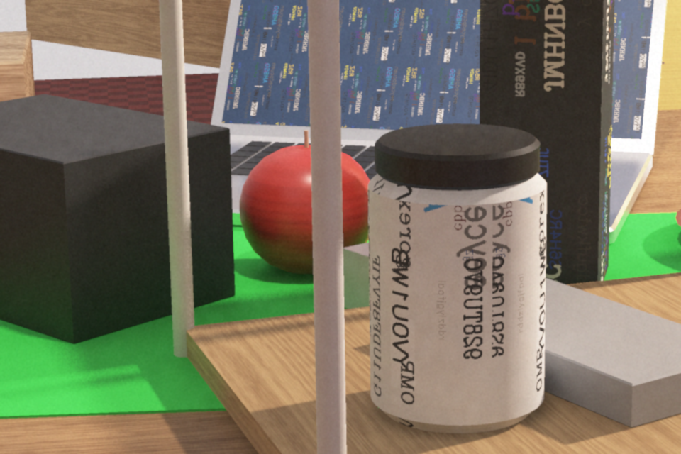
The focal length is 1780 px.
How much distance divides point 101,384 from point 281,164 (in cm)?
21.3

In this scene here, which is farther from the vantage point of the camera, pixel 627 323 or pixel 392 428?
pixel 627 323

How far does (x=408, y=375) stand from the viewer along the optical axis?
2.506 feet

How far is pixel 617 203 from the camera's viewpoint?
3.846 feet

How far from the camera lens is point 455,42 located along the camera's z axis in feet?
4.557

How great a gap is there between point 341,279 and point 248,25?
0.805 meters

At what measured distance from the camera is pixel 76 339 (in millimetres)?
943

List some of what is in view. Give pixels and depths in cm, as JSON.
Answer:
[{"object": "box", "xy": [103, 217], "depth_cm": 94.3}]

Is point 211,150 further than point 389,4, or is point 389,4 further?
point 389,4

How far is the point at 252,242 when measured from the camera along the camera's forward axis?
105.0 centimetres

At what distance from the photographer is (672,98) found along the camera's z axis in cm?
238.3

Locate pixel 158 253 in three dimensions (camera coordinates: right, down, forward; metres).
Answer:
(-0.100, 0.015, 0.976)

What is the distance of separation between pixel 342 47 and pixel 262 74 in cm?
6.9

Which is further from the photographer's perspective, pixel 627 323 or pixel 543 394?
pixel 627 323

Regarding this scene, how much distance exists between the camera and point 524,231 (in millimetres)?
751

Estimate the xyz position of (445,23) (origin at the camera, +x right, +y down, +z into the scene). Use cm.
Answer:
(8.2, -15.9, 139.6)

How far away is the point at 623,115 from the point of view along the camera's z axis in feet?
4.388

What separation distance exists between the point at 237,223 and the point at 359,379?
0.353 meters
